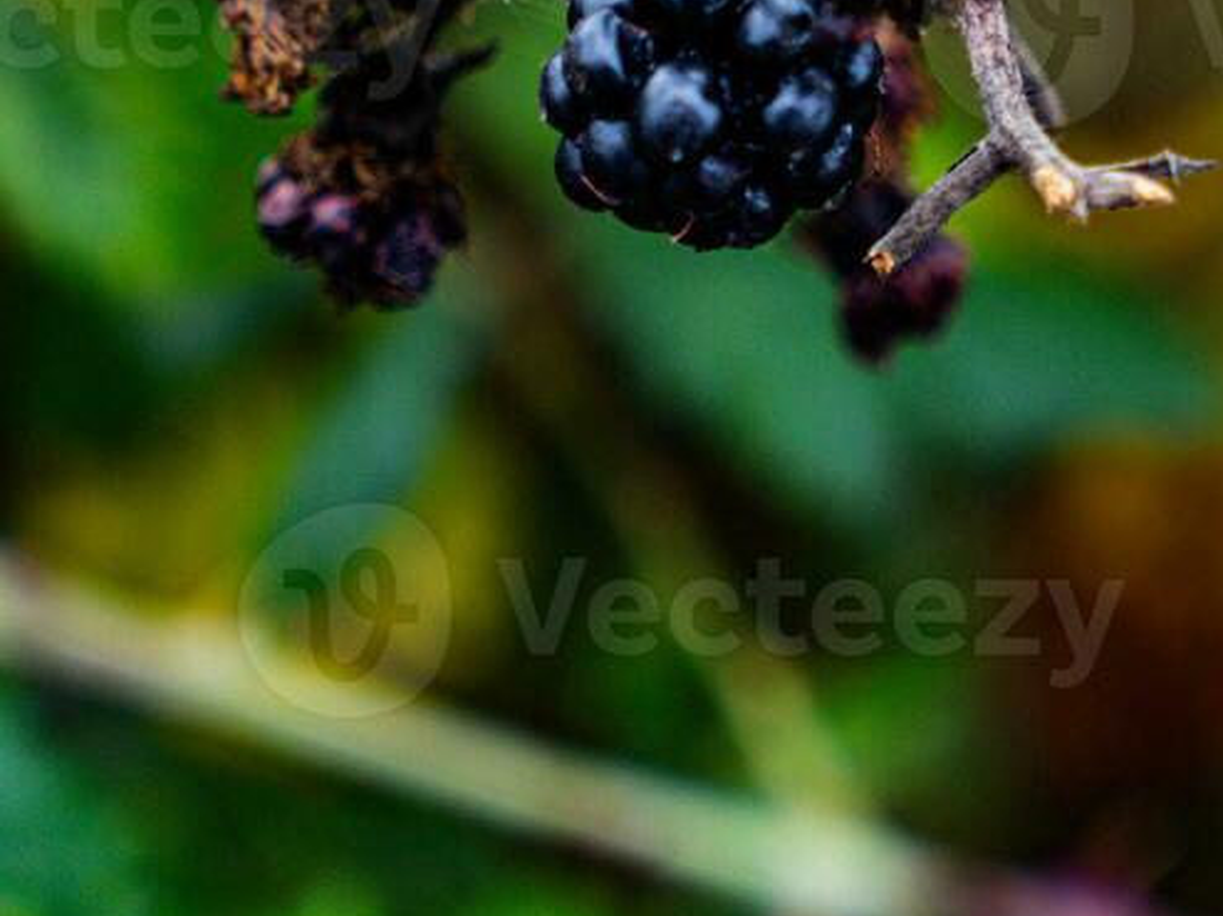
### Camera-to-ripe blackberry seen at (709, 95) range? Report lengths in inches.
roughly 6.8 inches

